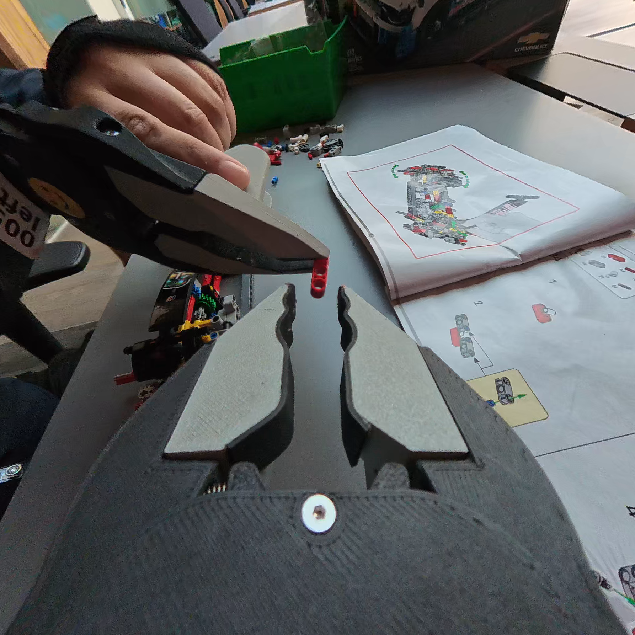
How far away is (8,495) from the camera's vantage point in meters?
0.23

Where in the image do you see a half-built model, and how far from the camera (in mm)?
(183, 319), 182 mm

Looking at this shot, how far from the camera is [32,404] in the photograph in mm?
302

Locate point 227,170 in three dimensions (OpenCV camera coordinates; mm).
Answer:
(-42, -69, 134)

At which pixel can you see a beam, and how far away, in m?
(319, 277), 0.136 m

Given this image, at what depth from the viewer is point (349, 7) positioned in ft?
1.82

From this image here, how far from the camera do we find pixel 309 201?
34.9cm

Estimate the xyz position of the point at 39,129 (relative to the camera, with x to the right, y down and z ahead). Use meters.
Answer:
(-0.111, -0.075, 0.115)

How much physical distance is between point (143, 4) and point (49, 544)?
6.72m

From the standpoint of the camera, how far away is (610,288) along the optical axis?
191mm

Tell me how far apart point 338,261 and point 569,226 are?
0.18m

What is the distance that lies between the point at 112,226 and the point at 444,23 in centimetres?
69.1

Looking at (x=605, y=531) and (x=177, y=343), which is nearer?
(x=605, y=531)

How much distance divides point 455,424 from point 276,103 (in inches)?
23.36

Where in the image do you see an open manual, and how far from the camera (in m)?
[493,212], 0.250 m

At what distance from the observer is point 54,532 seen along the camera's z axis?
0.564ft

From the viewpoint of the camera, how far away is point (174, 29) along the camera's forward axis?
4.59 metres

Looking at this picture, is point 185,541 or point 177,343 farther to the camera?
point 177,343

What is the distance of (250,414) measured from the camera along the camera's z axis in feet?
0.23

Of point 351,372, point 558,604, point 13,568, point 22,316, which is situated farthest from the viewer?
point 22,316
